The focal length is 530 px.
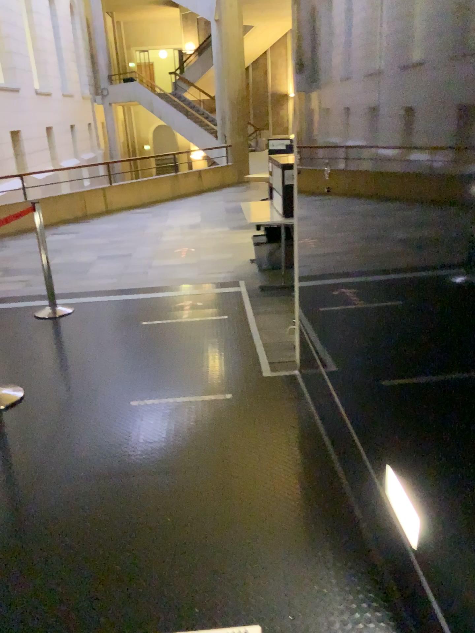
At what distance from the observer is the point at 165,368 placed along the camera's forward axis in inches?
138

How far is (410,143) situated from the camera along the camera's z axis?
1232mm

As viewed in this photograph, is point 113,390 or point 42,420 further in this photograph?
point 113,390

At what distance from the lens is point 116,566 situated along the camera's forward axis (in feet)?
6.04

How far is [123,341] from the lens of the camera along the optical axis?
403 cm

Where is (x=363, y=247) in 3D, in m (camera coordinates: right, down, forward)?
(0.43, -0.21, 1.77)

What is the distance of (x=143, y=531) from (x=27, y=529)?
1.51 feet

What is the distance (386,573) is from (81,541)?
3.59 feet

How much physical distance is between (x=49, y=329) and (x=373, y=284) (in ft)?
11.1

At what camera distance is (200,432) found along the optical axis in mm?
2688

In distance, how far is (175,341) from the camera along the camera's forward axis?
3.97m

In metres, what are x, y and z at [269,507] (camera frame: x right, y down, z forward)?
(0.13, 0.79, 2.10)

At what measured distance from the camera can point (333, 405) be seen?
2.40 metres

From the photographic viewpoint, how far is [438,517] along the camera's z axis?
1.24 meters

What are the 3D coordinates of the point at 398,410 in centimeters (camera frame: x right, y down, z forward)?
(46, 29, 151)

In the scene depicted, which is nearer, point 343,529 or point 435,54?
point 435,54

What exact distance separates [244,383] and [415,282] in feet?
6.66

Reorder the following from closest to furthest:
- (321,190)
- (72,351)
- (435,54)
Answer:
(435,54)
(321,190)
(72,351)

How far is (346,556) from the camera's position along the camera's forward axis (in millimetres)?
1828

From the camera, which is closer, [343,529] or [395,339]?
[395,339]

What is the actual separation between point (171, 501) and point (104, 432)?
703 millimetres

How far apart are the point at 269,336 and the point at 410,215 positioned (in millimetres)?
2868

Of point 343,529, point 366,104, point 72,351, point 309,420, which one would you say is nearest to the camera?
point 366,104
